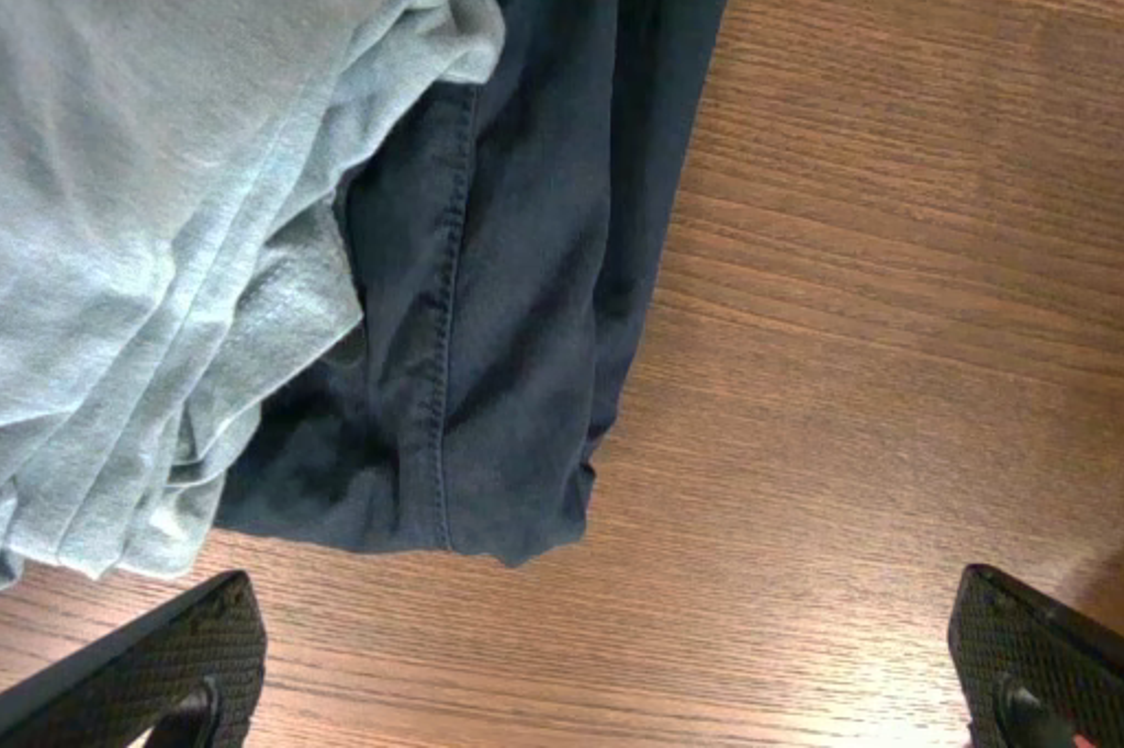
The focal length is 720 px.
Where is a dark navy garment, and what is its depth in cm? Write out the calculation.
Pixel: (422, 448)
Edge pixels: (345, 204), (650, 293)
Size in the image = √((650 - 345)² + (293 - 204)²) = 318 px
Real size ≈ 8.3 cm
Depth = focal length × real size / size in the image = 720 × 8.3 / 318 = 18.8 cm
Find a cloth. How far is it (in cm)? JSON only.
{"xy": [154, 99], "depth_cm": 11.9}
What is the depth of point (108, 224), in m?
0.131
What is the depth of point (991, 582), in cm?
8.7
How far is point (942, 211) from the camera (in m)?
0.211
